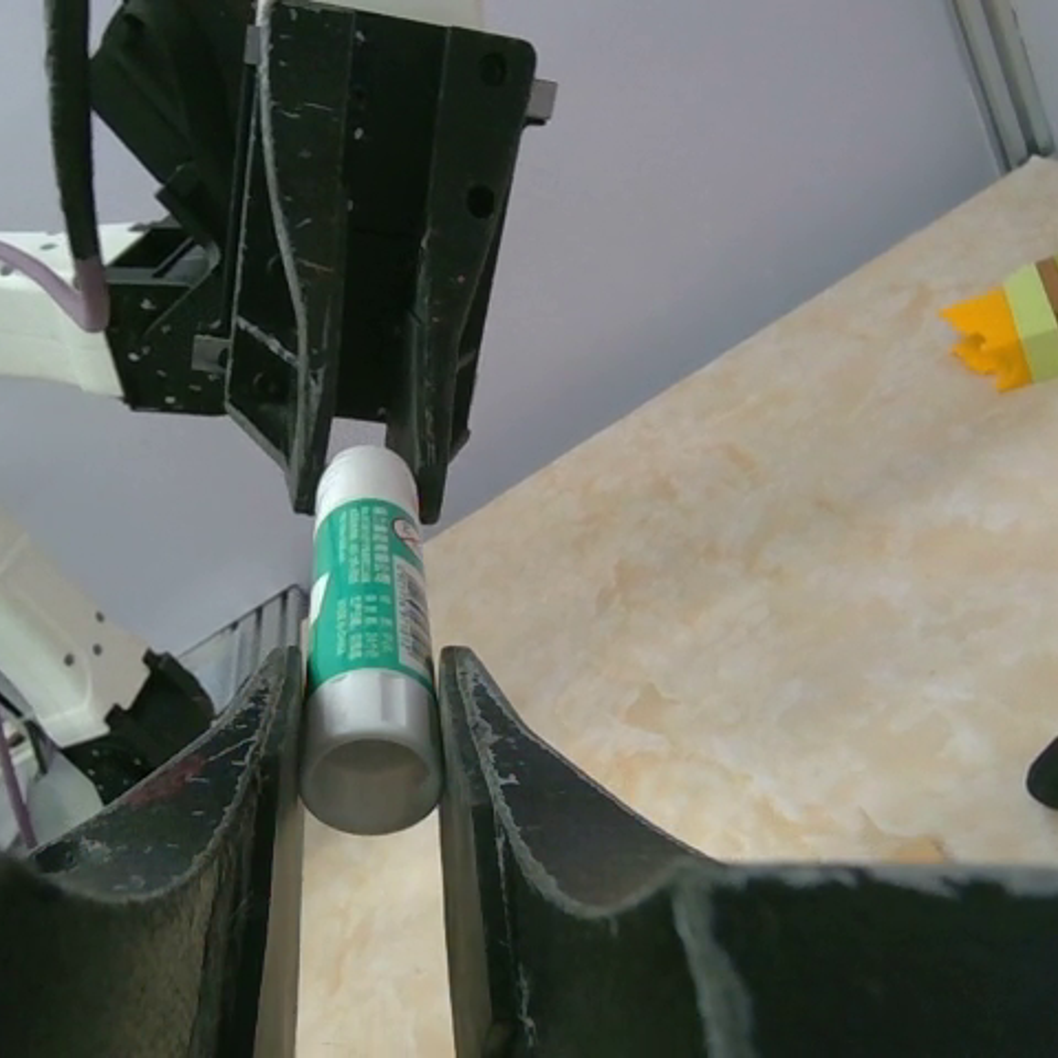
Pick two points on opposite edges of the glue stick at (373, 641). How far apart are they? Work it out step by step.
Real size ≈ 1.7 cm
Edges: (309, 641), (430, 641)
Size in the image = 430 - 309 = 121 px
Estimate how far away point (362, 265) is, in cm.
24.9
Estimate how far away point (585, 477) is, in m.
0.77
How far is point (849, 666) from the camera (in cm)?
47.3
